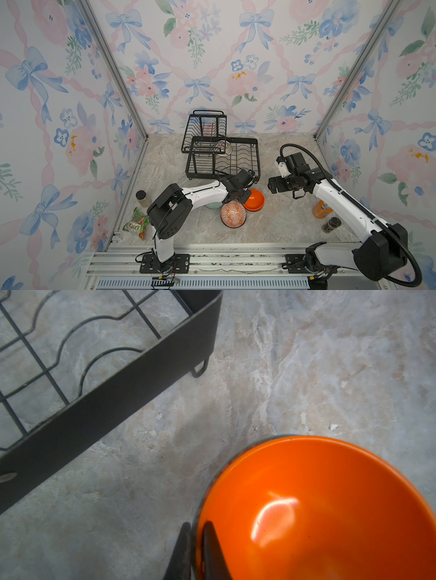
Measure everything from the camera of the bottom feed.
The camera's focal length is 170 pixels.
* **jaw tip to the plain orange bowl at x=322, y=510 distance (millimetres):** 83
